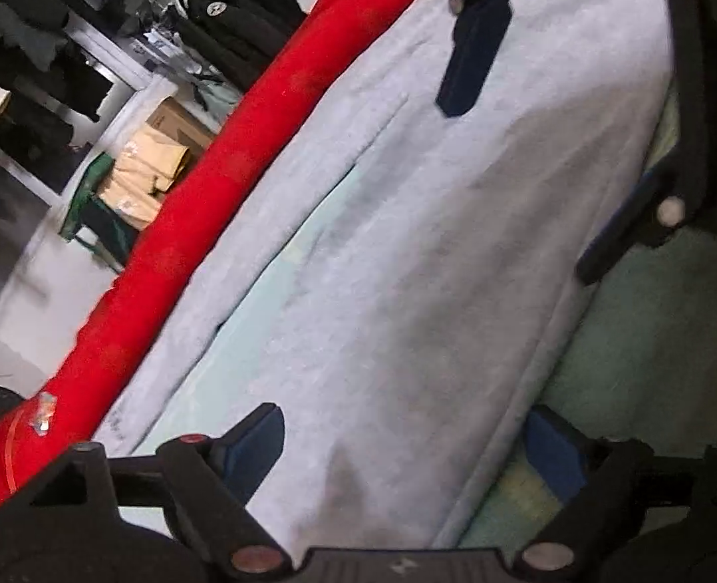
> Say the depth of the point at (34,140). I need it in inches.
Around 85.6 inches.
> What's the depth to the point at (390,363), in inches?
Around 7.0 inches.
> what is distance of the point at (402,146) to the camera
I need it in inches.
Around 12.0 inches.
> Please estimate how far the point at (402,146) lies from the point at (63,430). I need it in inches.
Around 32.1 inches.
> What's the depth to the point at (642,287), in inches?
Around 4.7 inches.
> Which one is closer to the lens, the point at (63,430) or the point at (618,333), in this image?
The point at (618,333).
